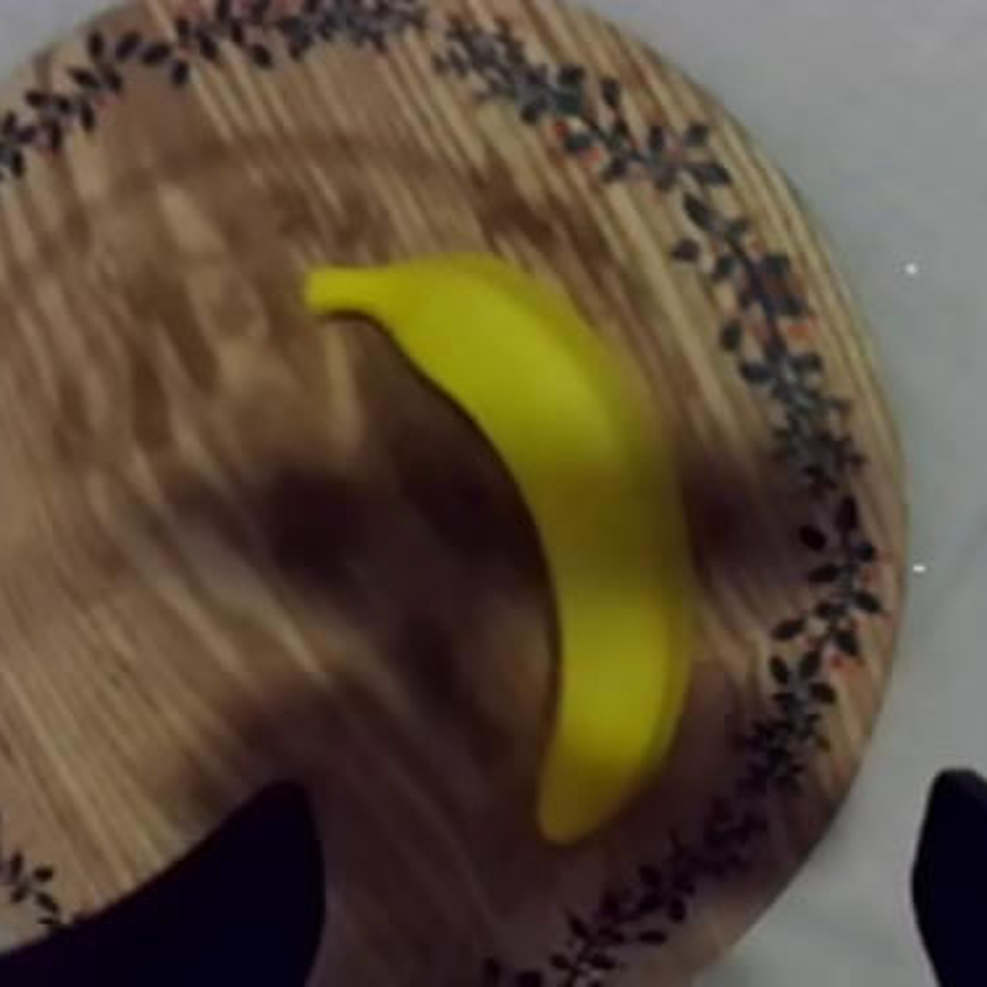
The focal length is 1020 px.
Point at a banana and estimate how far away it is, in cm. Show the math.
Position in the image: (492, 334)
Endpoints: (437, 259), (660, 760)
Span in pixels = √((660 - 437)² + (760 - 259)²) = 548 px
Actual span ≈ 13.9 cm
Distance from the camera = focal length · actual span / span in pixels = 1020 · 13.9 / 548 = 25.9 cm
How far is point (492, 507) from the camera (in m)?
0.264
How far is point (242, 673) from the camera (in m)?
0.274
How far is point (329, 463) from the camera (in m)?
0.266
